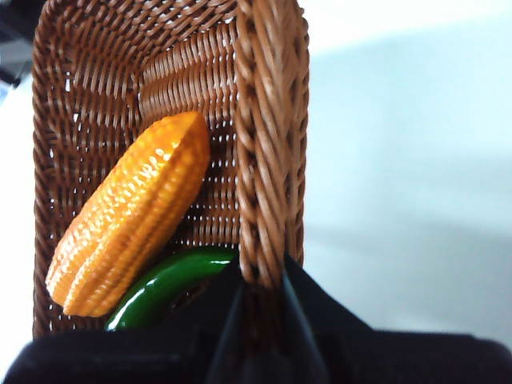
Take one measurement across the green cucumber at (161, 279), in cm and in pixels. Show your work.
Physical size ≈ 1.9 cm
Edges: (153, 268), (175, 298)
Apparent size = √((175 − 153)² + (298 − 268)²) = 37 px
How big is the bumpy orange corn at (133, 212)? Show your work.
Physical size ≈ 12.5 cm
Edges: (60, 306), (204, 122)
Apparent size = √((204 − 60)² + (306 − 122)²) = 234 px
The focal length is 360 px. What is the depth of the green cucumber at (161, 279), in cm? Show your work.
Distance = focal length × physical size ÷ apparent size = 360 × 1.9 ÷ 37 = 18.5 cm
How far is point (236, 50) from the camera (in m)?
0.112
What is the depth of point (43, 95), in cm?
22.2
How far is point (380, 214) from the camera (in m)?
0.275
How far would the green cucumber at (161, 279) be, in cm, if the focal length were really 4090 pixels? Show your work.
Distance = focal length × physical size ÷ apparent size = 4090 × 1.9 ÷ 37 = 210.0 cm
